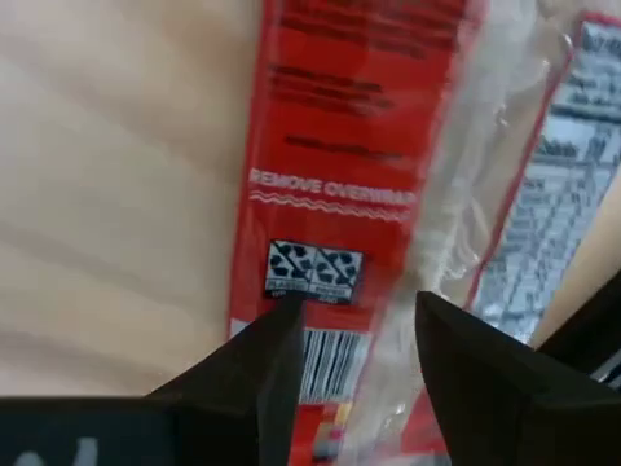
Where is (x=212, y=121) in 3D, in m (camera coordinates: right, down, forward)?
(-0.021, -0.024, 0.090)

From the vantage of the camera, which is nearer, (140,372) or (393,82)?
(393,82)

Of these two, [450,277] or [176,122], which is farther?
[450,277]

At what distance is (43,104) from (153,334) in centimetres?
6.2

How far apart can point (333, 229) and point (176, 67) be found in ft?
0.161

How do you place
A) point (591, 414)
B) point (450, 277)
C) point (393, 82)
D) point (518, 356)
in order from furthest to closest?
point (450, 277)
point (393, 82)
point (518, 356)
point (591, 414)

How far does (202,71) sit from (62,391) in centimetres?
9.8

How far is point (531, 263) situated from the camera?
12.1cm

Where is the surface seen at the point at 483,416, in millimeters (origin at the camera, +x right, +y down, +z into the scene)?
(29, 31, 70)

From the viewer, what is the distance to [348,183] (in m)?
0.098

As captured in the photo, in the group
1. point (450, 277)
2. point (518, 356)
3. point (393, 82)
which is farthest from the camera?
point (450, 277)

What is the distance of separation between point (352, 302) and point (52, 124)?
8.0 centimetres

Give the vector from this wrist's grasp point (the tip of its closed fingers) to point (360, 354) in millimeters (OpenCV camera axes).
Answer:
(0, 16, 13)

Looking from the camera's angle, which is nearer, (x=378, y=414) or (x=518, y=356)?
(x=518, y=356)

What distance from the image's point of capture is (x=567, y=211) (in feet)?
0.379

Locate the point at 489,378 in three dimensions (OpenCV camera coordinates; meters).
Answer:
(0.029, 0.024, 0.067)

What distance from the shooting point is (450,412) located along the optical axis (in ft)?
0.272

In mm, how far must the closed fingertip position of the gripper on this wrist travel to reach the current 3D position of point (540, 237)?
55

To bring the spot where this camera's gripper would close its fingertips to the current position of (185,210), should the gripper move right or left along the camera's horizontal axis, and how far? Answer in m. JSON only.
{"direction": "left", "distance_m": 0.043}

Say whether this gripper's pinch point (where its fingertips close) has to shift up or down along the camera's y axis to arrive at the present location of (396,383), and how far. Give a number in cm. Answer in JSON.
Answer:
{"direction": "down", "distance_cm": 2.8}

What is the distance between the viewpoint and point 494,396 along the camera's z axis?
0.066 m

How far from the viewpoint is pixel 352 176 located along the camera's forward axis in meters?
0.097

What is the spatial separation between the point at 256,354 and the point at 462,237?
0.067 metres

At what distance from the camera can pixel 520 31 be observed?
91 mm

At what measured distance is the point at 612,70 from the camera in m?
0.100

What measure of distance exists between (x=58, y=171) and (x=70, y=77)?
0.020 m

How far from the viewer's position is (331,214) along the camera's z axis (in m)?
0.100
